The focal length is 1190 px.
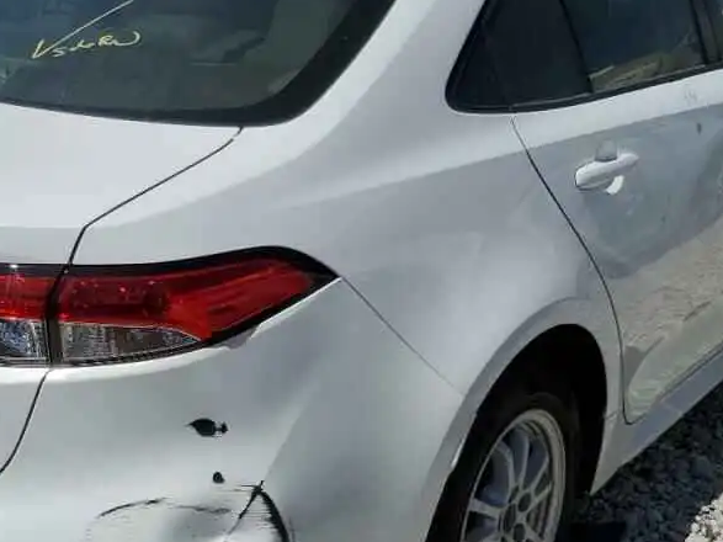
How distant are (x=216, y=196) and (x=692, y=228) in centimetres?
147

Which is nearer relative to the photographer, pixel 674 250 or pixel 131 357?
pixel 131 357

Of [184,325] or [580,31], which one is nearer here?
[184,325]

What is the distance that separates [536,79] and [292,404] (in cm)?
98

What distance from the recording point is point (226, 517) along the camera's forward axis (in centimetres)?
177

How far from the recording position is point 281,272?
1.79 m

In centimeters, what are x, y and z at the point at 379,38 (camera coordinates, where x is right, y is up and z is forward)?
(3, 41, 215)

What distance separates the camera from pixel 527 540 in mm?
2547

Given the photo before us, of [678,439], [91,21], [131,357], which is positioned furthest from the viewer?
[678,439]

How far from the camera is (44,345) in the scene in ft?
5.53

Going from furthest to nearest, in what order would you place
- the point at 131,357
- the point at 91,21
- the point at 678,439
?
the point at 678,439 > the point at 91,21 > the point at 131,357

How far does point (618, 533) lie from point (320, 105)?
1.58m

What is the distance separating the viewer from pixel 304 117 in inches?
77.5

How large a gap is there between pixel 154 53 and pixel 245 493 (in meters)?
0.90

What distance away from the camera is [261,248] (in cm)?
177

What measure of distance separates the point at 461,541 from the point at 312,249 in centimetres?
74

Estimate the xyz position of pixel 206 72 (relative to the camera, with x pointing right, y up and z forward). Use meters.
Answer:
(-0.28, 0.36, 2.15)

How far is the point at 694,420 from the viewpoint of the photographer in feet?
12.0

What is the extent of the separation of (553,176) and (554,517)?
776mm

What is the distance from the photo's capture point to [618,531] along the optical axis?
3.05 metres

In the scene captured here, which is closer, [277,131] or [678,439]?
[277,131]

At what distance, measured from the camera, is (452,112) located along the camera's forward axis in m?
2.19

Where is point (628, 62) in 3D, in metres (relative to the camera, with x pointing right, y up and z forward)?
(0.60, 0.47, 2.77)
